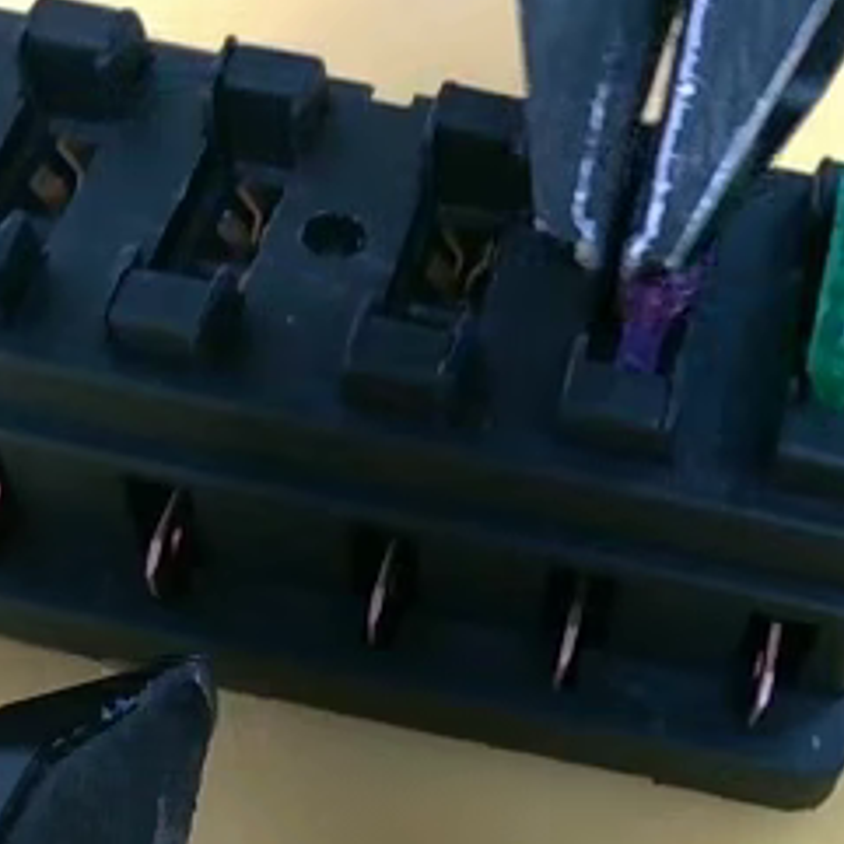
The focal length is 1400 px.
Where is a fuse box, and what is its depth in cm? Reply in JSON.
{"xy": [309, 425], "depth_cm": 9.8}
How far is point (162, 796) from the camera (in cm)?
9.0
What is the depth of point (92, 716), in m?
0.083
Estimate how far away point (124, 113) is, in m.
0.110
